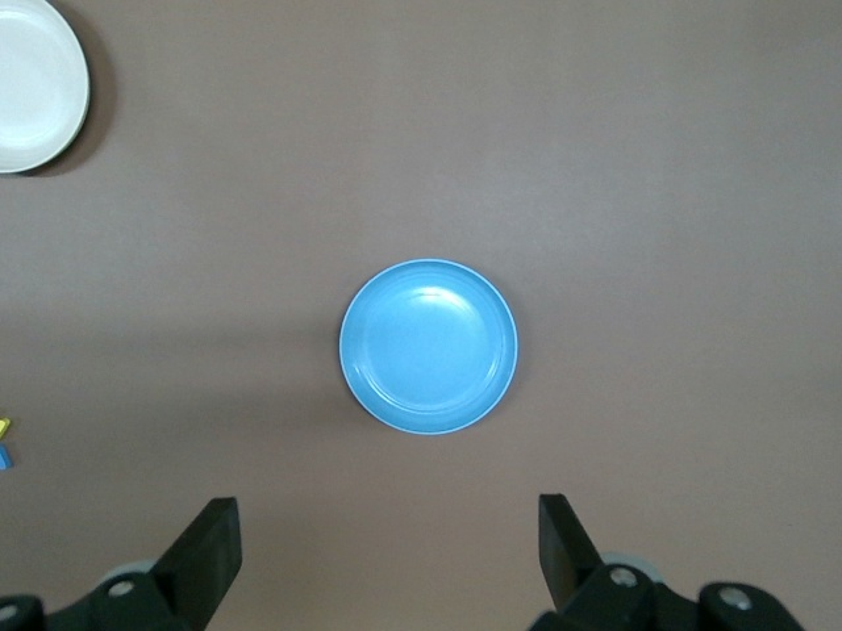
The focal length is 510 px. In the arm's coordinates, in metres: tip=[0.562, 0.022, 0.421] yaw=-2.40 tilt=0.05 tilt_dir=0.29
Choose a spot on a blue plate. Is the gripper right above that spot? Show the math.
Blue plate: at (429, 347)
Spot straight below the gripper: (426, 334)
Offset right in the picture: about 0.003 m
Offset up in the picture: about -0.014 m
Picture right, in the arm's axes = (cos(yaw), sin(yaw)) = (cos(-2.40), sin(-2.40)) = (-0.737, -0.675)
Picture up, in the arm's axes = (-sin(yaw), cos(yaw)) = (0.675, -0.737)
Move = offset right * picture right + offset up * picture up = 0.003 * (-0.737, -0.675) + (-0.014) * (0.675, -0.737) = (-0.012, 0.008) m
New position = tip + move = (0.562, 0.022) + (-0.012, 0.008) = (0.550, 0.030) m
Length of the move = sqrt((-0.012)^2 + 0.008^2) = 0.014 m
Lined up (within 0.02 m)? 0.014 < 0.02, so yes
